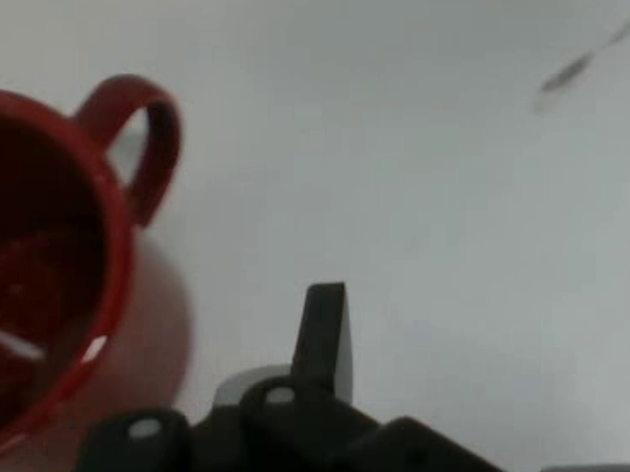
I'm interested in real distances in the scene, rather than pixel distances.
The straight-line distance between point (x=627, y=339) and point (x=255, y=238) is 12 centimetres.
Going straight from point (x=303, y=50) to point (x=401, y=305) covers 10 centimetres.
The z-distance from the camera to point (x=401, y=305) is 32 centimetres.
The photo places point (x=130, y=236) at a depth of 25 centimetres.
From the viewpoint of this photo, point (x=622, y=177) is 33 centimetres away.
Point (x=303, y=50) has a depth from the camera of 35 centimetres.
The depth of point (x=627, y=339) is 31 centimetres.
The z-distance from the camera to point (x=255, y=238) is 34 centimetres.
